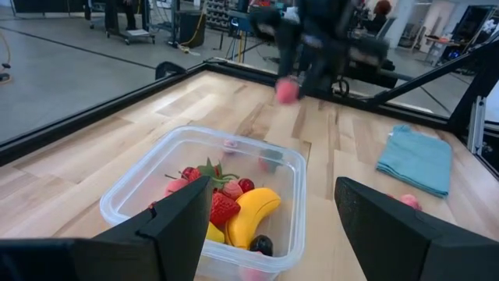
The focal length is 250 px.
jaw alignment to the yellow banana seen at (x=251, y=215): 1.1 centimetres left; 12.3 centimetres down
gripper tip distance to the tupperware seen at (x=251, y=173): 26.7 centimetres
depth of the yellow banana seen at (x=251, y=215): 29.2 centimetres
